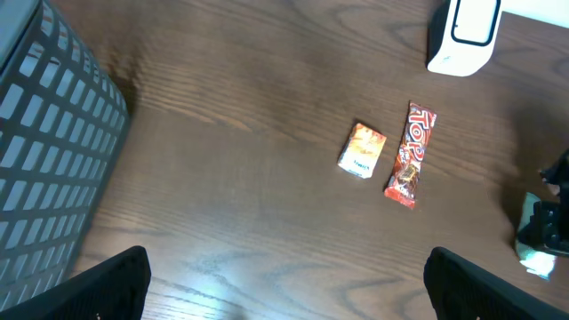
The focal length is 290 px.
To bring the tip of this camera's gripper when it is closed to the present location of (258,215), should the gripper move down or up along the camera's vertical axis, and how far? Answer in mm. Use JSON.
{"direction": "down", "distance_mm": 53}

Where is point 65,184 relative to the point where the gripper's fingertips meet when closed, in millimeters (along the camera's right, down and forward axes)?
(-244, -7, 221)

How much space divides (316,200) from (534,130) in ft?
1.409

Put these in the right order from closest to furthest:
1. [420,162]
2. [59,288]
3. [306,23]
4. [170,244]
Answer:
[59,288]
[170,244]
[420,162]
[306,23]

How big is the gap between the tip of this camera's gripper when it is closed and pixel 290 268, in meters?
0.376

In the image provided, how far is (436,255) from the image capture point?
0.294 ft

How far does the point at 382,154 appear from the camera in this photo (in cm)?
48.9

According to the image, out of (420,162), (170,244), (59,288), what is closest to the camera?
(59,288)

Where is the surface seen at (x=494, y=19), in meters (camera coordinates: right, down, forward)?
(0.336, -0.227, 0.460)

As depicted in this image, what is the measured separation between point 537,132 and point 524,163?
6.8 centimetres

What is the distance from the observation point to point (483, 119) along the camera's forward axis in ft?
1.701

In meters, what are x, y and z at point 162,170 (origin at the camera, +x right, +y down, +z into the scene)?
(-0.194, 0.016, 0.450)

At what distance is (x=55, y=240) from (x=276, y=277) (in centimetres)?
29.0

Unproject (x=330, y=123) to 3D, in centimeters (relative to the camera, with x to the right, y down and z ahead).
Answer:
(7.4, -6.3, 48.9)

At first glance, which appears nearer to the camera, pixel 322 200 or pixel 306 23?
pixel 322 200

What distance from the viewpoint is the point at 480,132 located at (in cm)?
51.4

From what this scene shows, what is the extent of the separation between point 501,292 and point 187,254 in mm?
435

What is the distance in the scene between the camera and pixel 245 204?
1.490ft

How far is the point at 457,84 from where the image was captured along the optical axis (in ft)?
1.722

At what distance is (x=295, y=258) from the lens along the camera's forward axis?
449 mm

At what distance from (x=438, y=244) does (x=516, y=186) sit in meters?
0.183

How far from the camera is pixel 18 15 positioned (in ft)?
0.633

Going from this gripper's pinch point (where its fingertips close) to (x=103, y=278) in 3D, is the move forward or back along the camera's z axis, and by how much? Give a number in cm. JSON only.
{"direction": "back", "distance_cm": 2.2}

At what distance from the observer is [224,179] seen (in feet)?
1.500

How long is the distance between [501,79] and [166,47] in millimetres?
609

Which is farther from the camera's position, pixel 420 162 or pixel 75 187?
pixel 420 162

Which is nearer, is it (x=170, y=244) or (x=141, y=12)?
(x=170, y=244)
